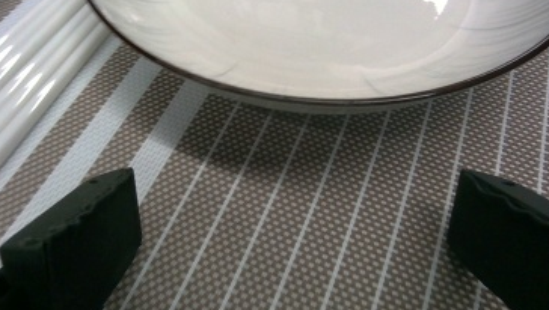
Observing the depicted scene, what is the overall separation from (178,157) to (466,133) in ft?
0.323

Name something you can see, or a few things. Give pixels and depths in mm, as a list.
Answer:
- mat (299,230): 99 mm

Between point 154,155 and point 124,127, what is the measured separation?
1.7cm

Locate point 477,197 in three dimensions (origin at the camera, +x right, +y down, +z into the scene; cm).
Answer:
(4.6, 1.0, 7.6)

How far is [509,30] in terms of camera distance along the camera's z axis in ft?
0.363

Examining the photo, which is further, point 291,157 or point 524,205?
point 291,157

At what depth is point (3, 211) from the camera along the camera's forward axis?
0.328 ft

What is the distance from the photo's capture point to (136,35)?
0.100 metres

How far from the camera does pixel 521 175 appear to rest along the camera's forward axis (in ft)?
0.353

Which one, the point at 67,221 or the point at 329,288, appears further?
the point at 329,288

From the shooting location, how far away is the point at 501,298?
0.235ft

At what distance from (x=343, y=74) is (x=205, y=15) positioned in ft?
0.208

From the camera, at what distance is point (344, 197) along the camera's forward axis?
103 millimetres

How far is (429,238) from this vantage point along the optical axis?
0.098 metres

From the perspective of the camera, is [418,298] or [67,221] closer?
[67,221]

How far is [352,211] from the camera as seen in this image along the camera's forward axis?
0.101 metres

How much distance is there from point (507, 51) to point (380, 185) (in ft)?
0.172

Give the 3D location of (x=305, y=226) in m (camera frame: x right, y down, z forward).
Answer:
(0.009, 0.022, 0.099)
